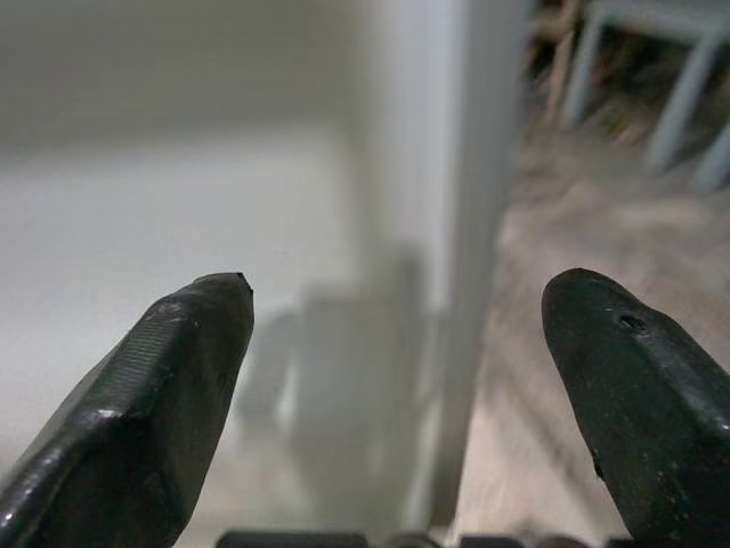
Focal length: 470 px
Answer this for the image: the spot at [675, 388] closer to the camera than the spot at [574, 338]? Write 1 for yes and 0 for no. 1
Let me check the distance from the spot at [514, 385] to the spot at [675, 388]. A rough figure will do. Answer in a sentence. The straight-line distance between the spot at [514, 385] and the spot at [675, 388] is 0.89 m.
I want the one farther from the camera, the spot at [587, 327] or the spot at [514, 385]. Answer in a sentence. For the spot at [587, 327] versus the spot at [514, 385], the deeper object is the spot at [514, 385].
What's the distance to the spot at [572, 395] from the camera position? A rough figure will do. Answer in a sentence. In camera coordinates, the spot at [572, 395] has a depth of 0.09 m.
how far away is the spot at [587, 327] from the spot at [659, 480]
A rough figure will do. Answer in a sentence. Measured point to point, the spot at [659, 480] and the spot at [587, 327] are 0.03 m apart.
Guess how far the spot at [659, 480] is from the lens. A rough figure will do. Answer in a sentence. The range from the camera to the spot at [659, 480] is 0.06 m.
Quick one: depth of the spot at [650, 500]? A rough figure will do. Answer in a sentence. The camera's distance to the spot at [650, 500] comes out to 0.06 m.
